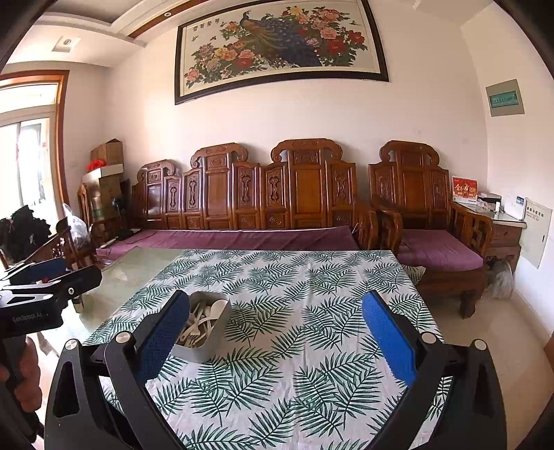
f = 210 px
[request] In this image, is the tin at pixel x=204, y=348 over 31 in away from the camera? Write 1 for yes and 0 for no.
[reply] 0
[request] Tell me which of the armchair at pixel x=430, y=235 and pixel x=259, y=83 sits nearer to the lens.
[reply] the armchair at pixel x=430, y=235
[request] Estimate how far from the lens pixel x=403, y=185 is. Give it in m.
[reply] 1.325 m
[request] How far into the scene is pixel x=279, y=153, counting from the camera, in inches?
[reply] 58.8 in
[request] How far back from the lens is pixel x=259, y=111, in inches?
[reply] 57.2 in
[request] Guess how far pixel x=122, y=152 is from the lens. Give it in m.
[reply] 1.797 m
